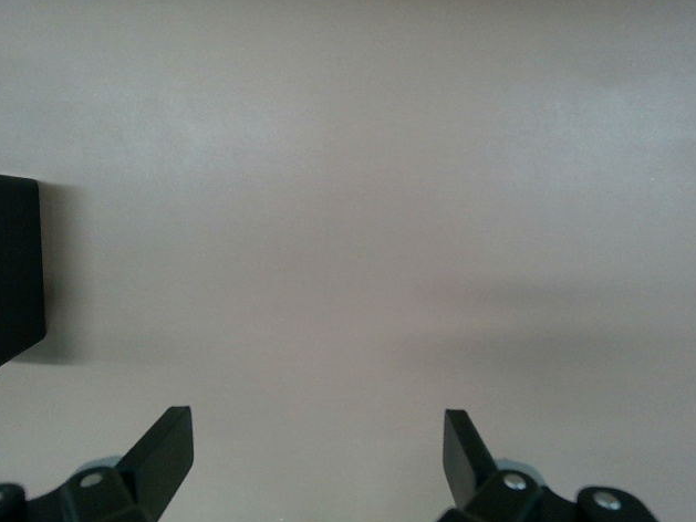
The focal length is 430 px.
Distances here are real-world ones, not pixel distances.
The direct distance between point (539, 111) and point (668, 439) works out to 50.1 cm.
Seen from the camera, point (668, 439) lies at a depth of 60.3 cm.
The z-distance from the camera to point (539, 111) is 53.9 cm.
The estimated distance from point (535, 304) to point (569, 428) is 19.3 cm.
